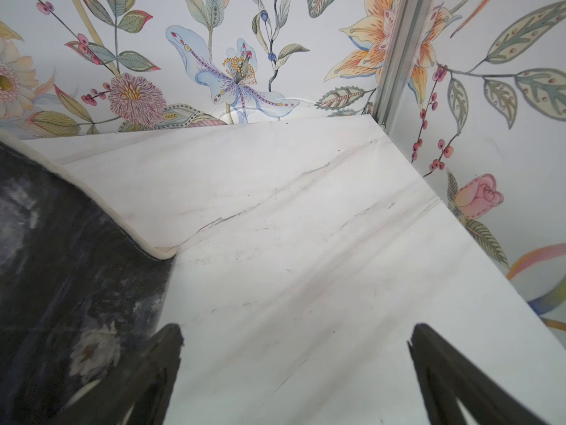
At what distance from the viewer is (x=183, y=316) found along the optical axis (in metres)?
0.217

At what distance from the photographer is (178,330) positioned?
0.100m

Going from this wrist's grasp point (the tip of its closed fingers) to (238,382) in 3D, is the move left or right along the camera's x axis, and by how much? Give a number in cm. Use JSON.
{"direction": "left", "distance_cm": 3.8}

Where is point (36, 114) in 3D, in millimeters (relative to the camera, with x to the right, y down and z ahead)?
(-420, -156, 422)

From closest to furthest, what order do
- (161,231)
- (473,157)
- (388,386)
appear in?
(388,386)
(161,231)
(473,157)

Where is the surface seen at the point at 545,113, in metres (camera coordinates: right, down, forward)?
(0.273, -0.096, 0.228)

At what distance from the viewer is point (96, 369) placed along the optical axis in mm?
182

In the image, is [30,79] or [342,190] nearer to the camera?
[342,190]

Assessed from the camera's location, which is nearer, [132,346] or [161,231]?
[132,346]

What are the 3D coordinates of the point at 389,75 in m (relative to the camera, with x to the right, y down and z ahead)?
(0.207, -0.248, 0.441)

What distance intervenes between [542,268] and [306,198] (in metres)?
0.270

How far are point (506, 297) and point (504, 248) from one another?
0.307 ft

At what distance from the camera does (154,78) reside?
0.415 m

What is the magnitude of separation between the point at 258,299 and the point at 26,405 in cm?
14.7

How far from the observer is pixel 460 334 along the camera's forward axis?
0.201 meters

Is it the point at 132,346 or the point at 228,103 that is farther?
the point at 228,103

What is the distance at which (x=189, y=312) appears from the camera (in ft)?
0.718

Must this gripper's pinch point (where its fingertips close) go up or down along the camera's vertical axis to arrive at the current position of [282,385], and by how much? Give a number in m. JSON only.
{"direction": "down", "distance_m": 0.073}

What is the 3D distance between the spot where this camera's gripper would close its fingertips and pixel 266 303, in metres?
0.130

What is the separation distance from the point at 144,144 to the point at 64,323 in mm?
295

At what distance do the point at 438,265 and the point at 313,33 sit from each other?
389 millimetres

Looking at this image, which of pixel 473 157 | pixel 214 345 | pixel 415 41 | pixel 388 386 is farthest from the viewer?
pixel 415 41

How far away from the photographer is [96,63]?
15.32 inches

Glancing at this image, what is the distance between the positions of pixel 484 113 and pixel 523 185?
9.9cm

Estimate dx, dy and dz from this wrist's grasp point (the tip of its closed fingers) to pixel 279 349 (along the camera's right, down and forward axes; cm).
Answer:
(-0.8, 5.7, 10.1)

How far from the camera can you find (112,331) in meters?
0.193

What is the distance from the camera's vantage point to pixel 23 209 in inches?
4.67
